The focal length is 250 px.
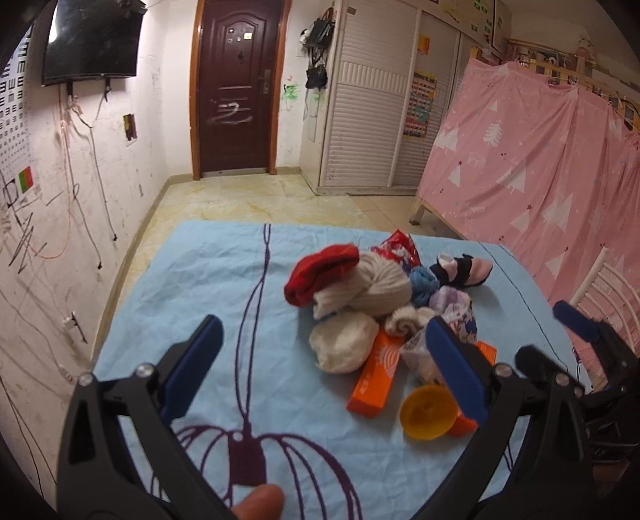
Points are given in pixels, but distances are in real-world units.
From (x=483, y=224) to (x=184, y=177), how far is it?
2.733 meters

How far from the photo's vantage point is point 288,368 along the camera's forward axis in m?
0.181

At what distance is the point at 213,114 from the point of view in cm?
198.0

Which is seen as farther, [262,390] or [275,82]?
[275,82]

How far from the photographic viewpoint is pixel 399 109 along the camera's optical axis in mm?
1909

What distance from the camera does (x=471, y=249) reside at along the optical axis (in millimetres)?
369

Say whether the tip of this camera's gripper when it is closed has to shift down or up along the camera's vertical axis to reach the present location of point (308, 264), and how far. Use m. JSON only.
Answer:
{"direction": "up", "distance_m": 0.026}

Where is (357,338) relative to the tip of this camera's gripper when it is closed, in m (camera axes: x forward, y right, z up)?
(0.034, 0.024, -0.026)

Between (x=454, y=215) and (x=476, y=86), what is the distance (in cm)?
100.7

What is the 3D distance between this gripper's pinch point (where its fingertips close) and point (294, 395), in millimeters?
82

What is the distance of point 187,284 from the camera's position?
0.767 ft

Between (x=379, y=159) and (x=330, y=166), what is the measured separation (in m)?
0.492

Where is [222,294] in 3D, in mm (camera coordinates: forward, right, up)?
(234, -103, -43)

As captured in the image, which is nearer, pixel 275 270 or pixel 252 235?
pixel 275 270

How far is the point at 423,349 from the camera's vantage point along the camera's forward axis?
0.543 ft

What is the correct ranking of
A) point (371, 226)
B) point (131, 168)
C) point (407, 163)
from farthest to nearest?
1. point (407, 163)
2. point (371, 226)
3. point (131, 168)

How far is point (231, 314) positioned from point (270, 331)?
0.136 feet

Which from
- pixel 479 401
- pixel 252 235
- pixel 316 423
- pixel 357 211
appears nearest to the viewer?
pixel 479 401

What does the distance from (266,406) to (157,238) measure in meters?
1.748

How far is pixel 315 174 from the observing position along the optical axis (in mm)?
2156

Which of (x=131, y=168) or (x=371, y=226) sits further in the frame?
(x=371, y=226)

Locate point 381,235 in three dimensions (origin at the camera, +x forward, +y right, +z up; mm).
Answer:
(359, 86, 26)

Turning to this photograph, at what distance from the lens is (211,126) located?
204.6cm

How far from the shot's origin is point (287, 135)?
7.738 ft

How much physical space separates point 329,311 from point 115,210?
1.516 m

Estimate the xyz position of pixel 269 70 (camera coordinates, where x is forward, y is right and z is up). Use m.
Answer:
(1.882, -0.525, 1.781)

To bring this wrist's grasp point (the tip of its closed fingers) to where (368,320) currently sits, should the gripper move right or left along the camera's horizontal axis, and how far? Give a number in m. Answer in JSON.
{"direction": "right", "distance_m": 0.035}
